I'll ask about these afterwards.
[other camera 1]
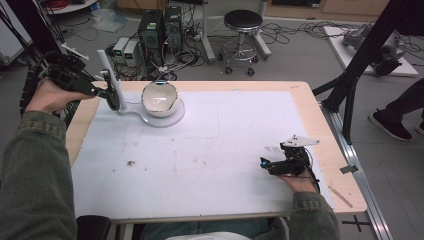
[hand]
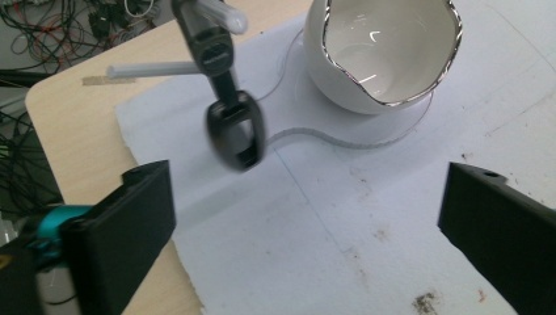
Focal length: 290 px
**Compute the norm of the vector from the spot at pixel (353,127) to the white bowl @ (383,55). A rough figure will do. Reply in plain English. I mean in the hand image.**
The direct distance between the spot at pixel (353,127) and the white bowl @ (383,55) works out to 9 cm.

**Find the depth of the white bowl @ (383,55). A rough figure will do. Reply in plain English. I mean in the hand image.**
In camera coordinates, the white bowl @ (383,55) has a depth of 31 cm.

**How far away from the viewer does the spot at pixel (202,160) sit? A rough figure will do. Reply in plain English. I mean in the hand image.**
The distance from the camera to the spot at pixel (202,160) is 30 cm.

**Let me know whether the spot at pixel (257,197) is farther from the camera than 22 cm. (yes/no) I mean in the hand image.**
Yes.

